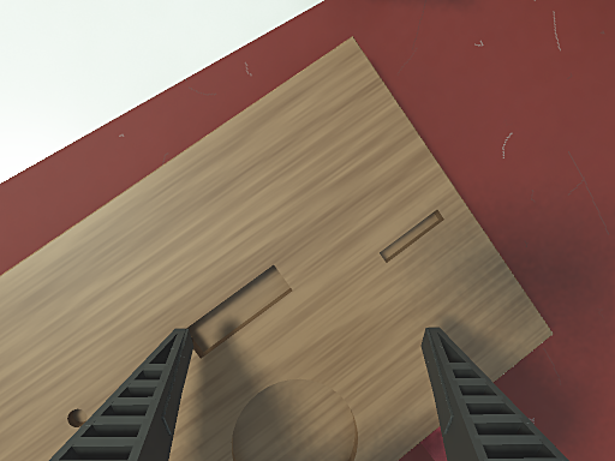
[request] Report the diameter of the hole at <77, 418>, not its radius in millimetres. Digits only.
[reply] 7
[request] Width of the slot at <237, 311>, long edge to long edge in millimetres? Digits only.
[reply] 13
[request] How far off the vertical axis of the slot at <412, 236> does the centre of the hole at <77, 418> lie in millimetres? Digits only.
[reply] 143
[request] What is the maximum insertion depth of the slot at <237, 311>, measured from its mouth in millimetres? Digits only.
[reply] 8
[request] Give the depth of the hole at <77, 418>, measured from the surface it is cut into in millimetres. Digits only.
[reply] 4
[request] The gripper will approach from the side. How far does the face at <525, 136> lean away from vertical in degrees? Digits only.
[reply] 90
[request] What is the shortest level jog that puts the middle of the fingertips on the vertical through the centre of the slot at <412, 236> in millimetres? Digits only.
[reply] 56
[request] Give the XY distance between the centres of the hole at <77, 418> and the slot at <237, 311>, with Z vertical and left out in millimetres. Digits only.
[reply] 69
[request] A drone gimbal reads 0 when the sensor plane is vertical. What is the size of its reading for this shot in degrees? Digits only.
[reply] 83
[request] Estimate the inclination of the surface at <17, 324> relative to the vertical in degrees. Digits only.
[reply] 90
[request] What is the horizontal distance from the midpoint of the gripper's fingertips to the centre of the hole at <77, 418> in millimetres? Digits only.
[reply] 88
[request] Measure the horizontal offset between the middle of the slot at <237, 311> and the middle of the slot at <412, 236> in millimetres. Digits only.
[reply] 75
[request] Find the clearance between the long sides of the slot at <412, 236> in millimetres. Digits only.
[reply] 5
